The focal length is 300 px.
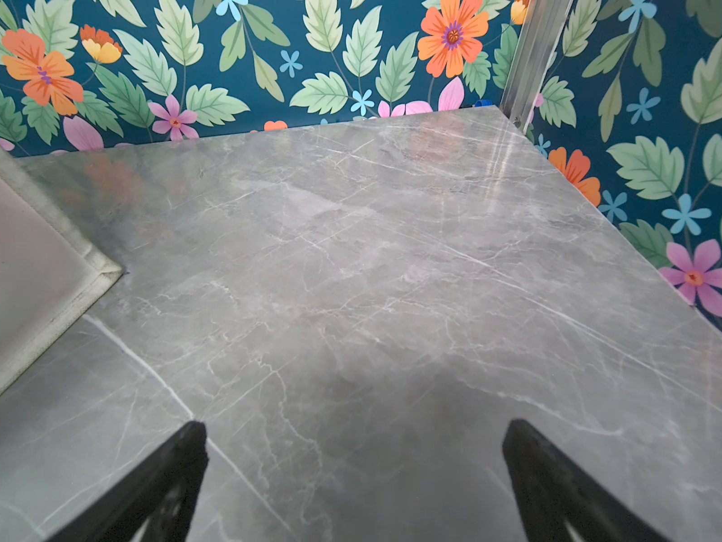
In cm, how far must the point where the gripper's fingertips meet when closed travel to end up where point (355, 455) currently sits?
7.4

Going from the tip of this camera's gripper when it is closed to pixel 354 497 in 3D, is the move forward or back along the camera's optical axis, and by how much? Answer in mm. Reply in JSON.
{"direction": "forward", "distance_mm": 52}

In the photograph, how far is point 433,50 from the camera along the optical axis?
1.221ft

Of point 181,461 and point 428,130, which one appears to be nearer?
point 181,461

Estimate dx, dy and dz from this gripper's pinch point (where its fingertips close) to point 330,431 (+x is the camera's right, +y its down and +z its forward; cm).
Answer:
(-1.3, 3.2, 6.9)

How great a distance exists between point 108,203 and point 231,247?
16.5 cm

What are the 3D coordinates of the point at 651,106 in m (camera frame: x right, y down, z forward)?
(0.276, -0.146, 0.297)

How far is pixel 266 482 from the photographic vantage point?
15.2 cm

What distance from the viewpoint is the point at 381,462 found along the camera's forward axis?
0.157m

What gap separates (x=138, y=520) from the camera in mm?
70

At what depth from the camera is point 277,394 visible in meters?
0.177

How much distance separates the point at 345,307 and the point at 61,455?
0.582 ft

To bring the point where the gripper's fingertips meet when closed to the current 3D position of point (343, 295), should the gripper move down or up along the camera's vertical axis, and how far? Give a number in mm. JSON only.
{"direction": "up", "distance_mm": 32}

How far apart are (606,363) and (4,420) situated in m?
0.358

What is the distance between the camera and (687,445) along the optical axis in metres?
0.161

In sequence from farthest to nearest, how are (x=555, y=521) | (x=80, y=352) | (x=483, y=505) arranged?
(x=80, y=352) > (x=483, y=505) > (x=555, y=521)

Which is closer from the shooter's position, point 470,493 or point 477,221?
point 470,493

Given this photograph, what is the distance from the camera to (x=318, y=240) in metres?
0.259

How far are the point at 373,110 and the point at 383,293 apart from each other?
28.6 cm

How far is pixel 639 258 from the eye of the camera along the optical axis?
243 mm

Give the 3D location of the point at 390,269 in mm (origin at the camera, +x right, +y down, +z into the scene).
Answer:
(22, -1, 236)

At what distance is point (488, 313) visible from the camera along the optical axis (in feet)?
0.689

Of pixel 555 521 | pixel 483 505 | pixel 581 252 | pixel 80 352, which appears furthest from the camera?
pixel 581 252

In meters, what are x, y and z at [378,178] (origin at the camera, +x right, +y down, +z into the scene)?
(0.018, -0.091, 0.317)

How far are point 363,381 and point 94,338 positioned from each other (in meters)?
0.191

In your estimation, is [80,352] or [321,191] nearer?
[80,352]

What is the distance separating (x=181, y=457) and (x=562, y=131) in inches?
18.58
